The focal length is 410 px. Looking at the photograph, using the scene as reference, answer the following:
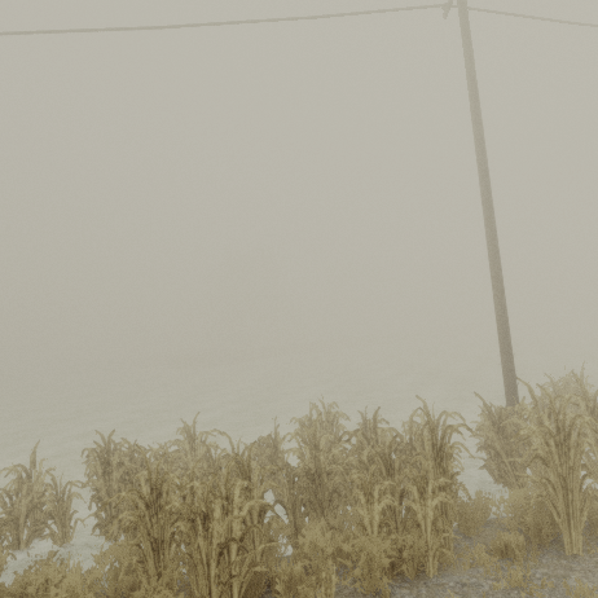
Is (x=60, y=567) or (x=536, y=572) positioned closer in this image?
(x=536, y=572)

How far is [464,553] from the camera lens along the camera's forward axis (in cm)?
505

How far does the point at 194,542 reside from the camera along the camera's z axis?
4233 millimetres

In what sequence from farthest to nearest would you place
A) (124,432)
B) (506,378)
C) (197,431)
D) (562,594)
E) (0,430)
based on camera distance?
(0,430) → (124,432) → (197,431) → (506,378) → (562,594)

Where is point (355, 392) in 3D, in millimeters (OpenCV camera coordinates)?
(3222, 5501, 23117)

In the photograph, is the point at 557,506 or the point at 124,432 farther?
the point at 124,432

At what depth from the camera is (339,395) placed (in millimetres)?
22759

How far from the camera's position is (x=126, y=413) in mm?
24330

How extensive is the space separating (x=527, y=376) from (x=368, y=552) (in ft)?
68.0

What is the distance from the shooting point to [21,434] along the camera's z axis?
20.8 metres

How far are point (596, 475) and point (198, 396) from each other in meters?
25.5

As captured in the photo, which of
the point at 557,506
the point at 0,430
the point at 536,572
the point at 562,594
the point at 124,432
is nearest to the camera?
the point at 562,594

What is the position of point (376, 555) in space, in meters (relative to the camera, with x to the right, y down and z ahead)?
(0.87, 2.92, 4.40)

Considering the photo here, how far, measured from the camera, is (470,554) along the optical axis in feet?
16.0

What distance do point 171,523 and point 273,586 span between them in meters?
1.42

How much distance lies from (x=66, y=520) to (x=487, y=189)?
1123 cm

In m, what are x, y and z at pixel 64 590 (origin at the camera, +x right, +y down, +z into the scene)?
(-2.62, 3.28, 4.40)

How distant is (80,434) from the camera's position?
756 inches

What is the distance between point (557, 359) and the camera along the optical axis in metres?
28.5

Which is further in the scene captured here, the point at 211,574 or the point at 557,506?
the point at 557,506

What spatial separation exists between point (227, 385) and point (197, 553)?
29.7 m

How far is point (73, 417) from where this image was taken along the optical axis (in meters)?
24.8
